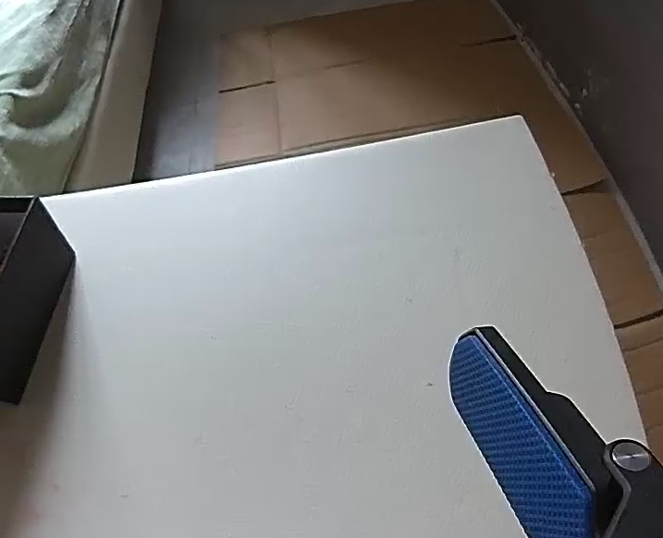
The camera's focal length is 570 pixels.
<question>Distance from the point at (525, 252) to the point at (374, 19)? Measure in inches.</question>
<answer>43.4</answer>
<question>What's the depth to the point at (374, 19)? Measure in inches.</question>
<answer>49.3</answer>
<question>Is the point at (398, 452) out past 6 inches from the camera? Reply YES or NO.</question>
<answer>YES</answer>
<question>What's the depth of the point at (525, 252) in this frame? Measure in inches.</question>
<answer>12.2</answer>
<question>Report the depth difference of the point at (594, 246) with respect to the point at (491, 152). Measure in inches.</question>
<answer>18.3</answer>
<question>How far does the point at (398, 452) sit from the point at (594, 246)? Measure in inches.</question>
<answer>26.9</answer>
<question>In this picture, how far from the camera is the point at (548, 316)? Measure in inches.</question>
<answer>11.2</answer>
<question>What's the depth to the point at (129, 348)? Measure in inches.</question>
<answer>12.2</answer>
